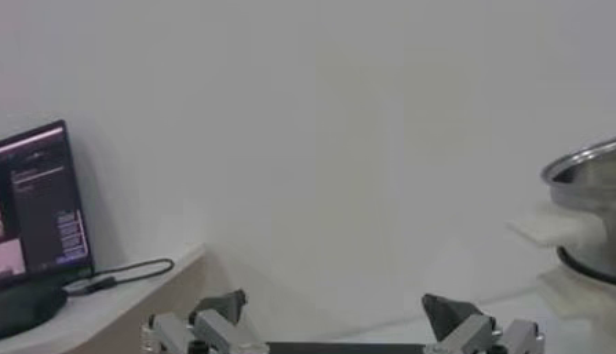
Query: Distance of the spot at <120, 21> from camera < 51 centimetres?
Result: Nope.
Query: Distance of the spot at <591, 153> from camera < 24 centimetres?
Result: Nope.
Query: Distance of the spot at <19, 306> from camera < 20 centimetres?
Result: Nope.
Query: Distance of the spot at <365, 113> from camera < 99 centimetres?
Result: Yep.
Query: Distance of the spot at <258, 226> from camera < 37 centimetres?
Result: Nope.
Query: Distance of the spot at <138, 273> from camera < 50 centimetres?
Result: Nope.
